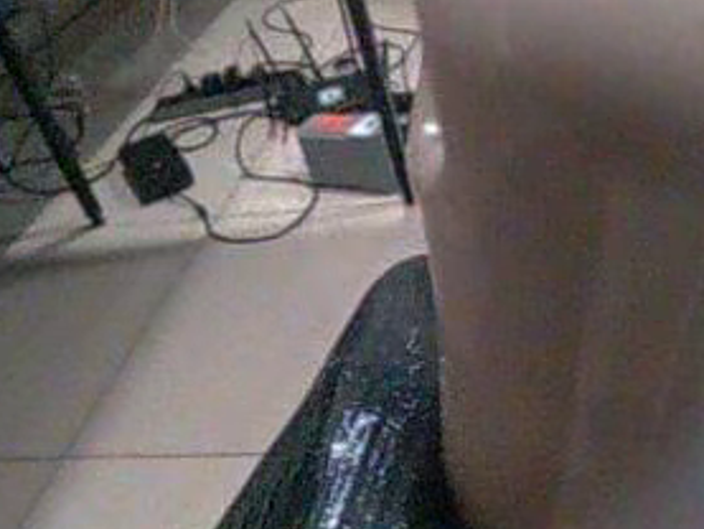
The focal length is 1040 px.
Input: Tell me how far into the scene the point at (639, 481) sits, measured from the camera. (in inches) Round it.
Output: 2
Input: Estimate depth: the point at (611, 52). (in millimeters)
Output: 56
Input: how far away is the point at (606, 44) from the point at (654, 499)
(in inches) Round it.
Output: 1
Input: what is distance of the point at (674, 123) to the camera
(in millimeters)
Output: 57
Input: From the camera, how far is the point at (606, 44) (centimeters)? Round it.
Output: 6
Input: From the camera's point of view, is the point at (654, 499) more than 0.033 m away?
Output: yes
